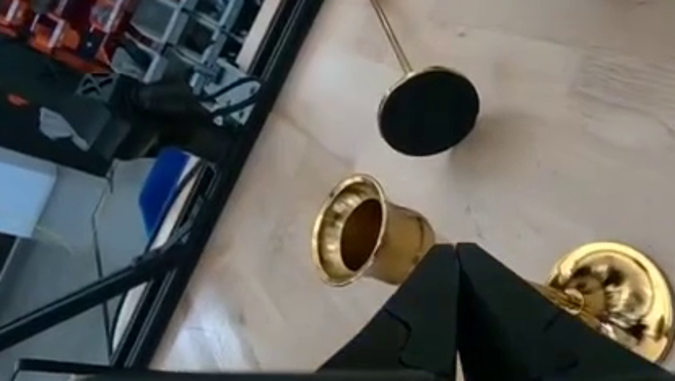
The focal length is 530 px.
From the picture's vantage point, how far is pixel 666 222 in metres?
0.23

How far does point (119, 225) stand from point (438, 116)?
157.09 inches

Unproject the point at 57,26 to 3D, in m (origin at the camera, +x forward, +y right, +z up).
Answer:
(1.980, -0.990, 0.586)

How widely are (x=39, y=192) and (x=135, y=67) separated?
3390 millimetres

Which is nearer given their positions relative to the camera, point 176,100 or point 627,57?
point 627,57

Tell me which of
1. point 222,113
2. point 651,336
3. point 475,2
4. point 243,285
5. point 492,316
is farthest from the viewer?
point 222,113

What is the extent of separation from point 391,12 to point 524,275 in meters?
0.30

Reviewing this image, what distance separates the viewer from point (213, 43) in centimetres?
214.5

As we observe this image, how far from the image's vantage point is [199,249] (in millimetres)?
652

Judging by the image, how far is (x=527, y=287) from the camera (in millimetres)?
81

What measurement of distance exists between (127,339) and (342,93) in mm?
440

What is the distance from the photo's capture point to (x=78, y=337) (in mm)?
3563

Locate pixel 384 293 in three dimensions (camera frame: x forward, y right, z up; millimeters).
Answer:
(373, 34, -73)

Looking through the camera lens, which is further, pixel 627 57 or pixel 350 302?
pixel 350 302

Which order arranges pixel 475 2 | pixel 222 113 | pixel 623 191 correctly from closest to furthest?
pixel 623 191 < pixel 475 2 < pixel 222 113

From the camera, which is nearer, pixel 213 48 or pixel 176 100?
pixel 176 100

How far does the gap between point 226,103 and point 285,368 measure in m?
0.33

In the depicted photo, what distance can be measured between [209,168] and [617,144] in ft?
1.64

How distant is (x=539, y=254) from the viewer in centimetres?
28.0

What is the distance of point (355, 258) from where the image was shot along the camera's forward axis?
0.16m

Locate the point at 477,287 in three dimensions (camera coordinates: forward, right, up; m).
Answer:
(0.082, 0.022, -0.015)

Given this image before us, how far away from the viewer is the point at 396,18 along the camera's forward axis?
0.47 meters

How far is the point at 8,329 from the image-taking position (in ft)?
1.96
